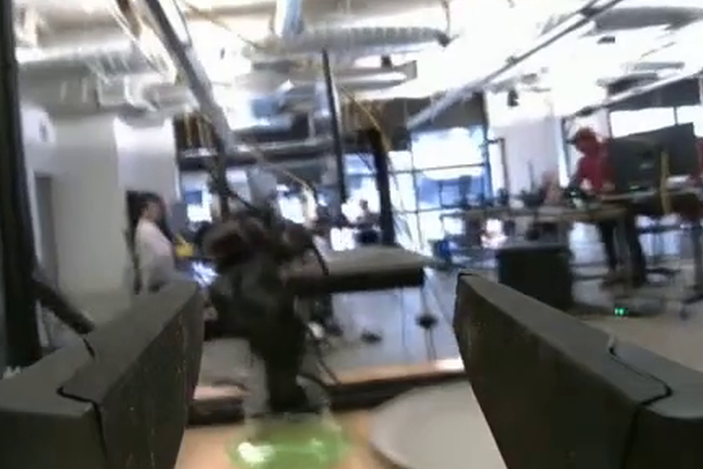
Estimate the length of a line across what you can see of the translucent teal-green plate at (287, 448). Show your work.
Physical size ≈ 14.6 cm
Opposite edges: (228, 450), (348, 445)
Size in pixels = √((348 − 228)² + (450 − 445)²) = 120 px
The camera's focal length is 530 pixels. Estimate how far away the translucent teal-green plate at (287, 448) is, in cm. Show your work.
Depth = focal length × physical size / size in pixels = 530 × 14.6 / 120 = 64.5 cm
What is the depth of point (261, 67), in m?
5.139
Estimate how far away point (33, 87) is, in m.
4.589
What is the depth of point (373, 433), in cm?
62.5
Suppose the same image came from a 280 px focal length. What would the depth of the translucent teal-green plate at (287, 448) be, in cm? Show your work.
Depth = focal length × physical size / size in pixels = 280 × 14.6 / 120 = 34.1 cm
